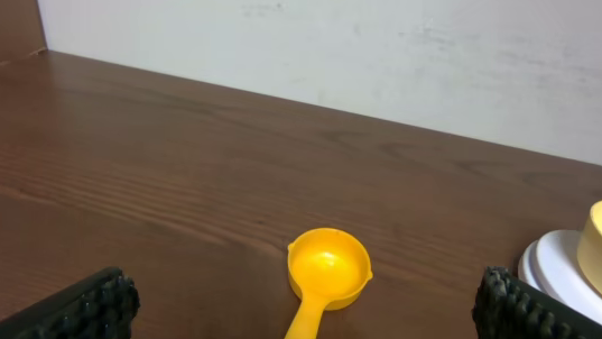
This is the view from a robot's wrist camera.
Query: nearer the camera? the spot at pixel (376, 200) or the spot at pixel (124, 269)
Result: The spot at pixel (124, 269) is the nearer one.
Query: Which is at less depth: the spot at pixel (249, 44) or the spot at pixel (110, 336)?
Result: The spot at pixel (110, 336) is closer to the camera.
Query: the depth at the spot at pixel (22, 287)?
Result: Roughly 25.9 centimeters from the viewpoint.
Query: Camera-to-spot at pixel (235, 201) range?
Result: 36.7 centimeters or so.
Query: Looking at this photo, what's the depth of the spot at pixel (351, 95)?
Result: The depth is 59.3 centimeters.
Query: Using depth, how far is the spot at pixel (110, 336) from the spot at pixel (22, 287)?
Result: Best guess: 22.8 centimeters.
